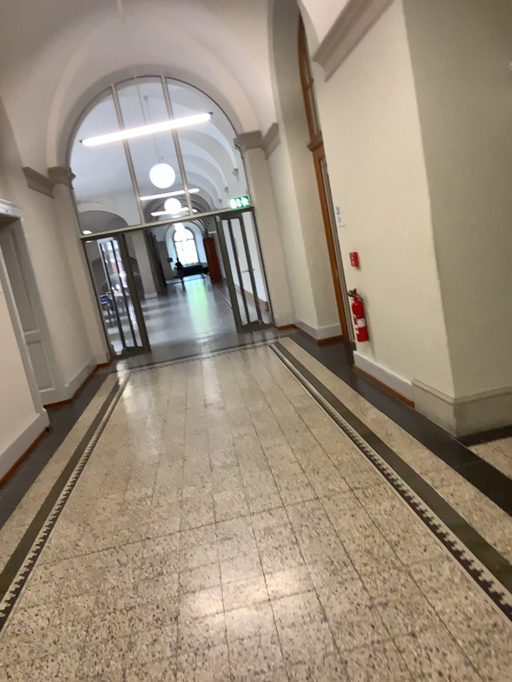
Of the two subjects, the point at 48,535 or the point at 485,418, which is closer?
the point at 48,535

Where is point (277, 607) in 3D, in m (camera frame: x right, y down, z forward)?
(0.08, 1.12, 2.37)

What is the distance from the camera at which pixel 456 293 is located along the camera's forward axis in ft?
12.0

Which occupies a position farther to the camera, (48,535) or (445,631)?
(48,535)

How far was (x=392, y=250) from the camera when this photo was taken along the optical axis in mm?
4332

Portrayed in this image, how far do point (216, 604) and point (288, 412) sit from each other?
8.51 feet

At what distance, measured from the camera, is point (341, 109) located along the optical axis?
16.1 ft

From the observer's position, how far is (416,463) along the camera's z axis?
3.47 meters

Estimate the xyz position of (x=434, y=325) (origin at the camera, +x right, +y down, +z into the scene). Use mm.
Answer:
(1185, -93, 3787)

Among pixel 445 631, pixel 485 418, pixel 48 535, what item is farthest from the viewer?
pixel 485 418

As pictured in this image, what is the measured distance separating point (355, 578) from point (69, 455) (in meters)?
3.14

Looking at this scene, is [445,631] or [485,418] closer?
[445,631]

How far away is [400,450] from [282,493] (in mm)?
855

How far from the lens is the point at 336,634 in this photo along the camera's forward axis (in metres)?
2.16

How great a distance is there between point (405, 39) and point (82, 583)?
354cm

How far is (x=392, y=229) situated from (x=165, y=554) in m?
2.76

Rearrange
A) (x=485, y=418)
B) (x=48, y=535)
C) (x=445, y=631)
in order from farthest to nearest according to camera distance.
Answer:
(x=485, y=418) → (x=48, y=535) → (x=445, y=631)

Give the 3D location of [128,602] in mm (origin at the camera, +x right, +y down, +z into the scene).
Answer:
(-594, 1213, 2615)

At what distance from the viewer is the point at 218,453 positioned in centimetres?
430

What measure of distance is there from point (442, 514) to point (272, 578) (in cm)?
91

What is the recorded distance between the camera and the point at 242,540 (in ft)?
9.71

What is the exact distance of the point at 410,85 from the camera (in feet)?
11.3

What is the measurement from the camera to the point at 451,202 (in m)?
3.59
